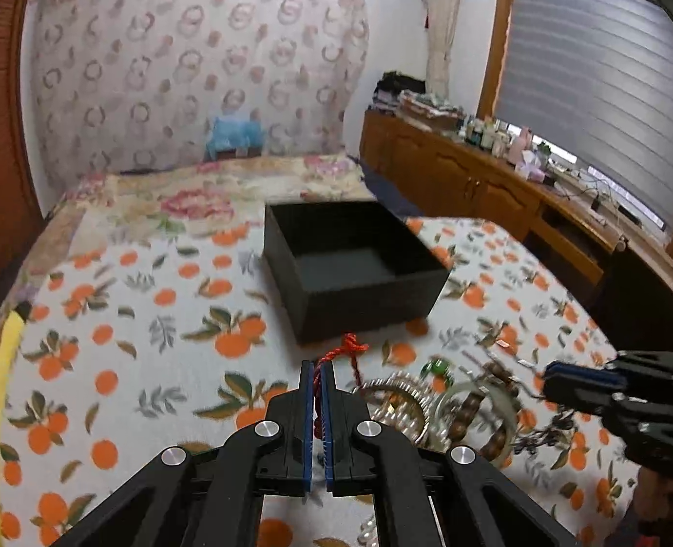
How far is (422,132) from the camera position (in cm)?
166.0

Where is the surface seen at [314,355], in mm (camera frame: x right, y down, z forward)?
(-17, 62, 220)

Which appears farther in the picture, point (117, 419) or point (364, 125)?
point (364, 125)

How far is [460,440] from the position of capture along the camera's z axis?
0.584 feet

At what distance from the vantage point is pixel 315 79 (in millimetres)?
1774

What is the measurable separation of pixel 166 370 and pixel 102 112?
203.3 cm

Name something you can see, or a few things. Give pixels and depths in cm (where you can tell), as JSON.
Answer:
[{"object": "open black box", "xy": [356, 266], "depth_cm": 31.0}, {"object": "wooden sideboard", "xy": [488, 183], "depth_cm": 133.6}, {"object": "red cord bracelet", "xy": [352, 346]}]

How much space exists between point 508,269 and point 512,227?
1.084 meters

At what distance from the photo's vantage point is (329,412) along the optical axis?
87 millimetres

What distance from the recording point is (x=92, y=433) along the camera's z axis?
128mm

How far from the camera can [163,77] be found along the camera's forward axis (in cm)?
133.9

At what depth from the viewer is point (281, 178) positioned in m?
1.239

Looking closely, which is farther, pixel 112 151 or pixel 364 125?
pixel 364 125

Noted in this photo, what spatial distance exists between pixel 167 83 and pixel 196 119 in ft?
1.117

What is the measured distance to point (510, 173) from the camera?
3.971ft

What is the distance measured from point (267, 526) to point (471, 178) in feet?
5.371

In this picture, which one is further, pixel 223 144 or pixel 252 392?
pixel 223 144

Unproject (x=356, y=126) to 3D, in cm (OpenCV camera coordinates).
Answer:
(17.4, -116.0, 216.3)
